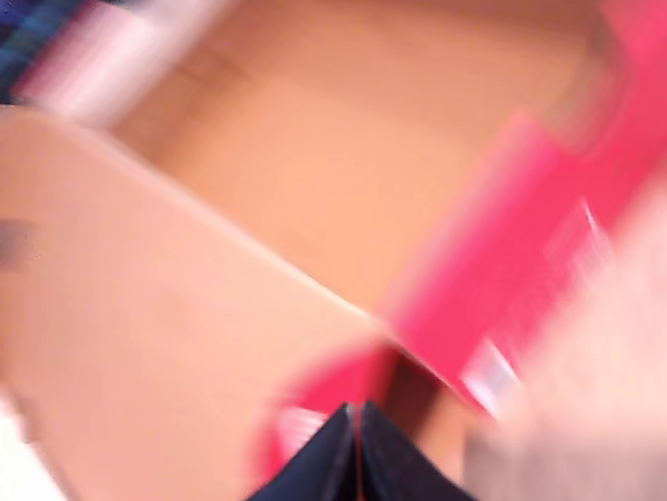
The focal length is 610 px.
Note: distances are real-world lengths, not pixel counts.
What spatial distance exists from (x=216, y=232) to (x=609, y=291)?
7.12 inches

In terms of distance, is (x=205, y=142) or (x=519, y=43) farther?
(x=205, y=142)

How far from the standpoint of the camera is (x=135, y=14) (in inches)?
17.66

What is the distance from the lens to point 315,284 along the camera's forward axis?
22.2 centimetres

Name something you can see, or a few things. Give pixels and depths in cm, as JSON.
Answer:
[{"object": "open shoebox", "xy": [543, 241], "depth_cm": 23.1}]

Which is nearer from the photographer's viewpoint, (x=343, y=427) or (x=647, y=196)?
(x=343, y=427)

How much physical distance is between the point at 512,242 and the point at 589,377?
90mm

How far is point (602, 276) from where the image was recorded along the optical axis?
286 mm

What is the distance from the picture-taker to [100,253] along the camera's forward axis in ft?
1.134

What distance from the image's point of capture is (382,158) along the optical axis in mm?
398

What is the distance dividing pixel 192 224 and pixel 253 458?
0.108m

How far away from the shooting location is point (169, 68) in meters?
0.469

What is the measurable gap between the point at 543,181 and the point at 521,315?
6.0cm

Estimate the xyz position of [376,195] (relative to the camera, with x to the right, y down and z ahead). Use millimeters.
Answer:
(27, -34, 383)

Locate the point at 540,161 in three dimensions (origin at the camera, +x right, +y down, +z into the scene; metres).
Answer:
(0.069, -0.030, 0.207)

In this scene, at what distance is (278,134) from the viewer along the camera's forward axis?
462mm

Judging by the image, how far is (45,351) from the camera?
0.401 meters

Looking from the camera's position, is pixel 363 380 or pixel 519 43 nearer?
pixel 363 380
